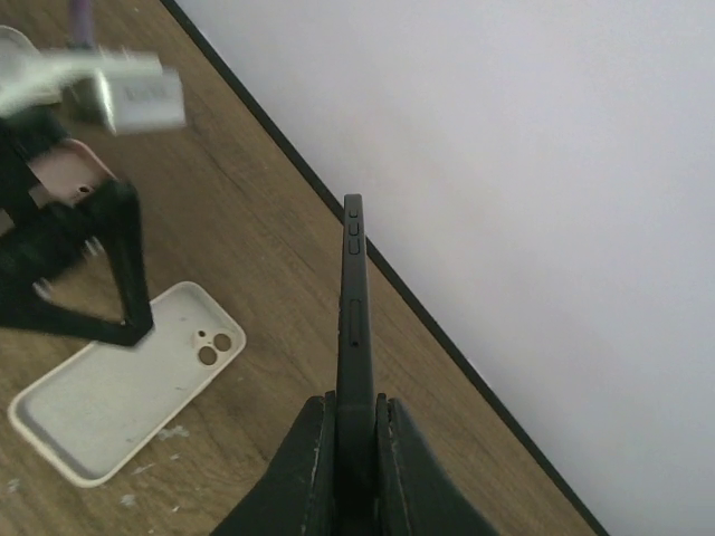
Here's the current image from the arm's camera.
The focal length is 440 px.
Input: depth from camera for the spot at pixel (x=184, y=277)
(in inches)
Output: Around 14.6 in.
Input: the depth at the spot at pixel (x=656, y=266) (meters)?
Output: Around 0.388 m.
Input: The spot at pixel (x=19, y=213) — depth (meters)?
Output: Around 0.145 m.
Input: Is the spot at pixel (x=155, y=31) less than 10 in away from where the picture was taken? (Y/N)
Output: N.
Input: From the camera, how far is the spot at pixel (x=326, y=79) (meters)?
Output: Around 0.478 m.
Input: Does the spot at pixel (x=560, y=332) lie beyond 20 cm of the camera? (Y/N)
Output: Y.
